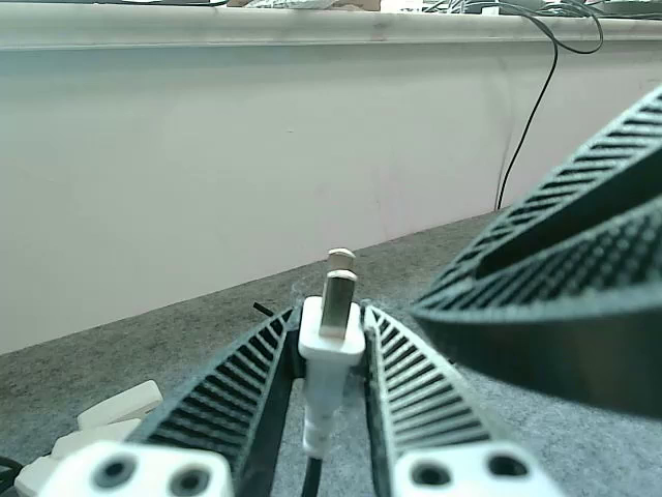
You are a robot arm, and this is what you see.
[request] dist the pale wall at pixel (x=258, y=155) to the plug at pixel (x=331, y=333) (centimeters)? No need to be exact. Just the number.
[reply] 39
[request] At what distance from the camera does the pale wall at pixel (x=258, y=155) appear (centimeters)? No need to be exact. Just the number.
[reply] 48
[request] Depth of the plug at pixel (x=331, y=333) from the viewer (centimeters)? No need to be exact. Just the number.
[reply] 12
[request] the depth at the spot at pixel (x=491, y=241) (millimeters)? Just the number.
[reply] 95
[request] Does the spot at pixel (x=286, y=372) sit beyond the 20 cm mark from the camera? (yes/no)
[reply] no
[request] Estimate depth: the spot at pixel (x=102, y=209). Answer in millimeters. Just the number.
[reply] 415
